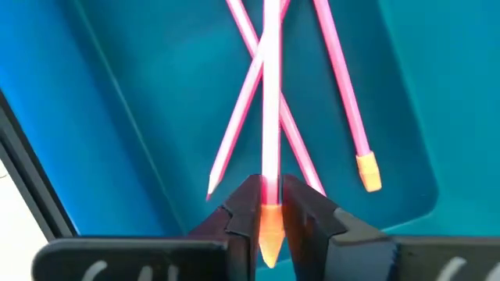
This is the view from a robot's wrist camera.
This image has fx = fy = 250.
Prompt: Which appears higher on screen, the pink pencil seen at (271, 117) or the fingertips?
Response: The pink pencil seen at (271, 117) is higher in the image.

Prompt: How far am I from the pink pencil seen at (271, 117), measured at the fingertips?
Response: The straight-line distance between the gripper tips and the pink pencil seen at (271, 117) is 3.0 centimetres.

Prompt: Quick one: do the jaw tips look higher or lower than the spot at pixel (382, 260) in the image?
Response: In the image, the jaw tips appear higher than the spot at pixel (382, 260).

